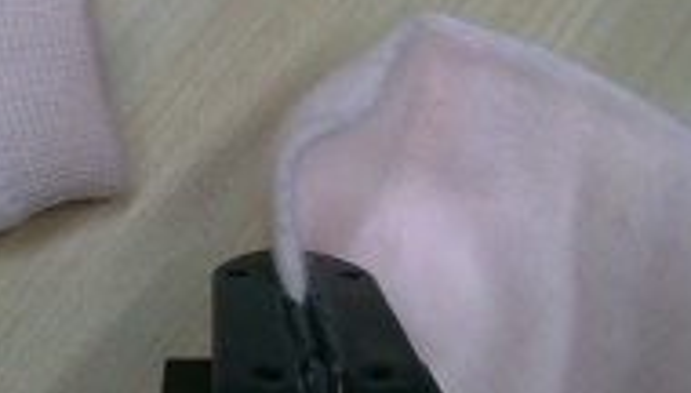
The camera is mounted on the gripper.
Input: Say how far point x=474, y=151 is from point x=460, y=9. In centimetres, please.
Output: Roughly 4.4 centimetres
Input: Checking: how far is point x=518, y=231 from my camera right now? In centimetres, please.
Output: Roughly 10.2 centimetres
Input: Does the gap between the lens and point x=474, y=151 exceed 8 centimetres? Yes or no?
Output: Yes
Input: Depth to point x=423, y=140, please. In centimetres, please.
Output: Roughly 10.4 centimetres
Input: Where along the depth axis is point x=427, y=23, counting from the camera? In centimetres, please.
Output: Roughly 10.2 centimetres
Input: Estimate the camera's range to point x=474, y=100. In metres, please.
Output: Roughly 0.102 metres
